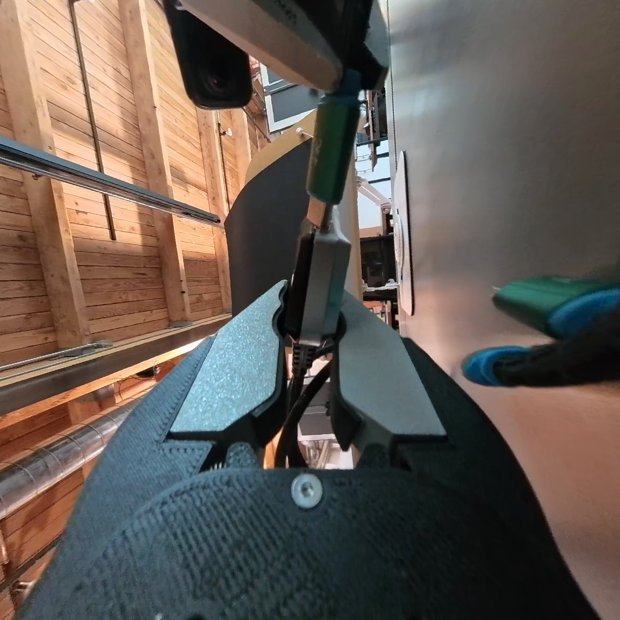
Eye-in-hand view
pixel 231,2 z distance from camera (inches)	3
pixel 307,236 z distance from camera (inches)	3
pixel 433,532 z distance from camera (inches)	2
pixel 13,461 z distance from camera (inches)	56
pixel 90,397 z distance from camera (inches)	86
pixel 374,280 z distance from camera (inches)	74
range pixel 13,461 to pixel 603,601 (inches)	90
